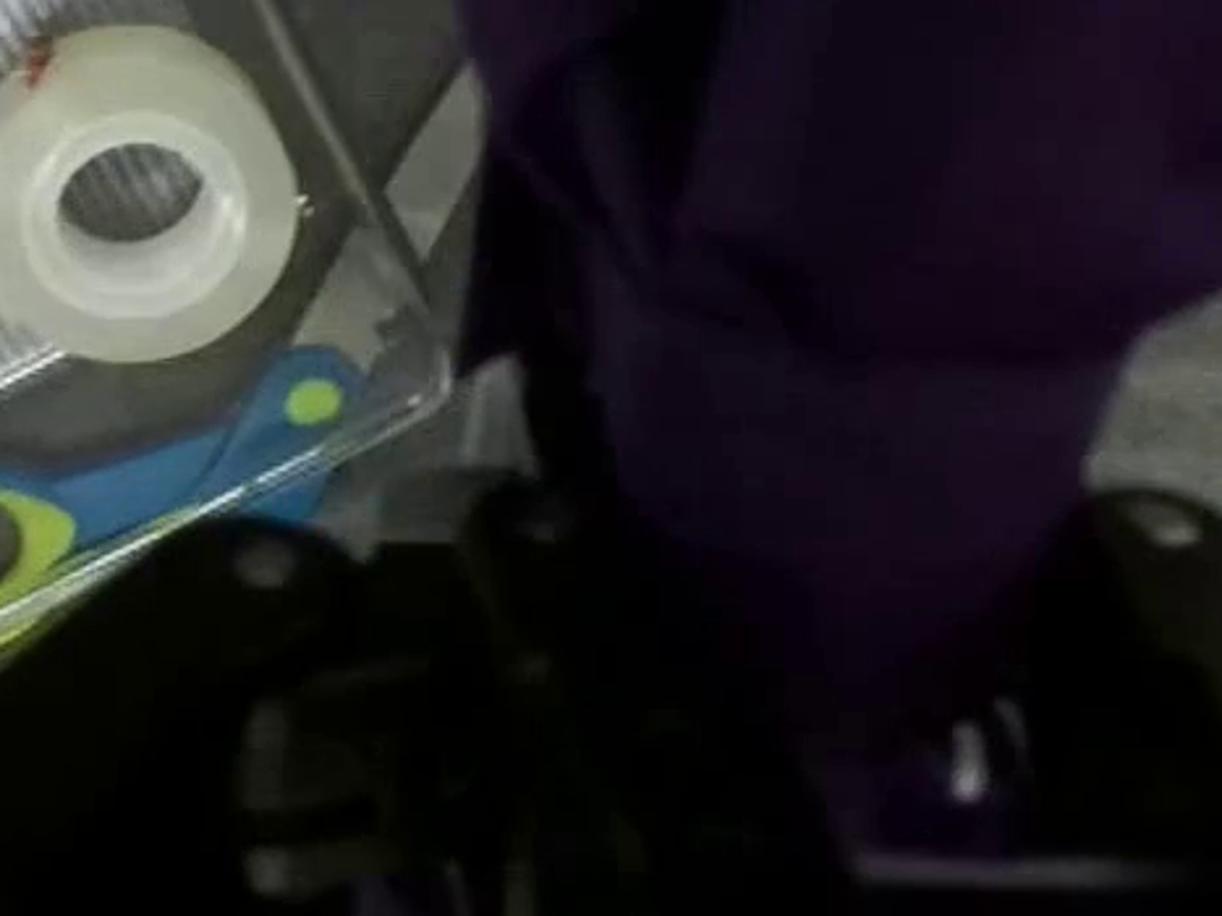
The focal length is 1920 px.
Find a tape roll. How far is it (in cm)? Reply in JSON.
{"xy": [134, 299], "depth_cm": 31.5}
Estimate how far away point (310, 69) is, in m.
0.332
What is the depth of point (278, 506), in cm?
35.7
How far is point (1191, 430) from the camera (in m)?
0.413
